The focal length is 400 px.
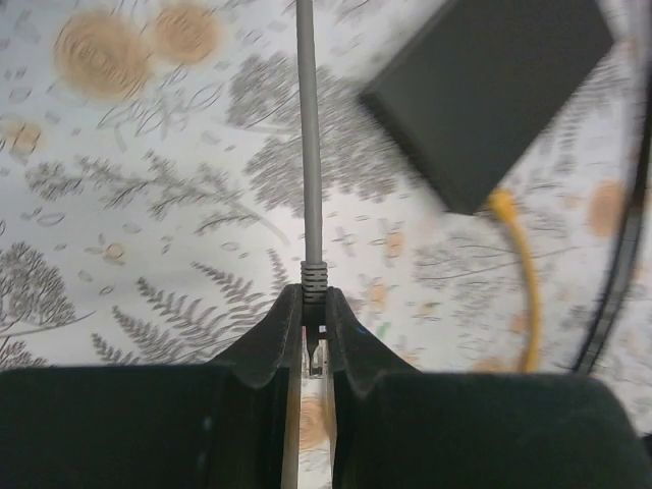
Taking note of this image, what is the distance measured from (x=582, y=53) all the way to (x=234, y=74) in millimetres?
220

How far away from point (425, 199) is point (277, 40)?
5.14 inches

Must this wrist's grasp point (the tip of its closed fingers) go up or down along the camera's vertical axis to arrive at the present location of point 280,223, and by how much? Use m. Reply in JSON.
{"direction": "up", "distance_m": 0.032}

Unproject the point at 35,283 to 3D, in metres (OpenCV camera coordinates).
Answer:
(-0.140, 0.018, 0.195)

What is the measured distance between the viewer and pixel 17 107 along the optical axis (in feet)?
0.591

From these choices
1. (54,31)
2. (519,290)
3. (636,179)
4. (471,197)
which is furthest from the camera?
(636,179)

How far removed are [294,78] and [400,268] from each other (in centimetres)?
13.4

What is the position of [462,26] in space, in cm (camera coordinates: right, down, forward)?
(8.0, -12.3, 22.0)

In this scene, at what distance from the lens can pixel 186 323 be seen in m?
0.224

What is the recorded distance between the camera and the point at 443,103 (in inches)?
8.86

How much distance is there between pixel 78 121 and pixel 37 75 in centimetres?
2.5

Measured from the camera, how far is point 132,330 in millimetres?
215

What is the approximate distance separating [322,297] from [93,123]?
0.144 metres

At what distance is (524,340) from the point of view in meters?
0.316

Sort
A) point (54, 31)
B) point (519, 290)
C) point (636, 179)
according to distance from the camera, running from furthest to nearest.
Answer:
point (636, 179), point (519, 290), point (54, 31)

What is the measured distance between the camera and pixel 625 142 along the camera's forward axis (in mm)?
313

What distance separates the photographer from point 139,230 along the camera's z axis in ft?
0.679

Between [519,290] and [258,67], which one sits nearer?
[258,67]

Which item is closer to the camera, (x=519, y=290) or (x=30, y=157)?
(x=30, y=157)

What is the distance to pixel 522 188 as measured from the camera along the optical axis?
28.7cm

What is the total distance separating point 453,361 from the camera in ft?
0.966

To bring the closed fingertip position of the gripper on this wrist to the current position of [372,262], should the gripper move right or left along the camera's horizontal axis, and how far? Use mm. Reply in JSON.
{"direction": "right", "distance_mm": 36}

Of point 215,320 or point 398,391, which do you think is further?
point 215,320

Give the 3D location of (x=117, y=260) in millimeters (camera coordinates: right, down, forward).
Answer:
(-104, 6, 206)

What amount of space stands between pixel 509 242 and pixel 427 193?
8.3cm

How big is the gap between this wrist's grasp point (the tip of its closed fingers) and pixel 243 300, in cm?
9.4

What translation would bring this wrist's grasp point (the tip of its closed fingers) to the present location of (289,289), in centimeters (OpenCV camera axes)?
(-0.8, -0.4, -1.3)
